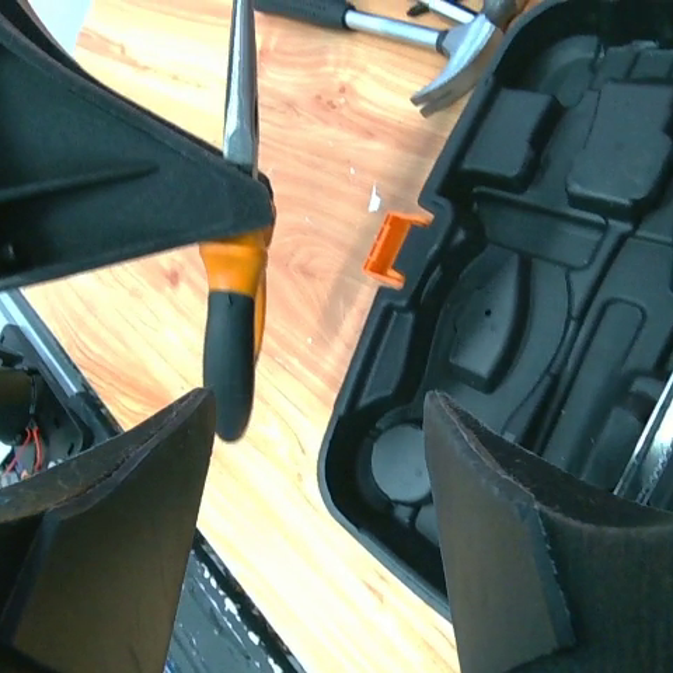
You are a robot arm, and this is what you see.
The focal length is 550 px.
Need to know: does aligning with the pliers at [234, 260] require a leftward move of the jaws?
yes

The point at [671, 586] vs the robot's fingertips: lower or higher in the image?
lower

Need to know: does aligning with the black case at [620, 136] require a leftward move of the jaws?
no

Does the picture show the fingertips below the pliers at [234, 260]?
yes

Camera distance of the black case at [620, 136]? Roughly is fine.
206 mm

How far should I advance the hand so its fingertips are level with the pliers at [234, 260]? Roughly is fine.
45 mm

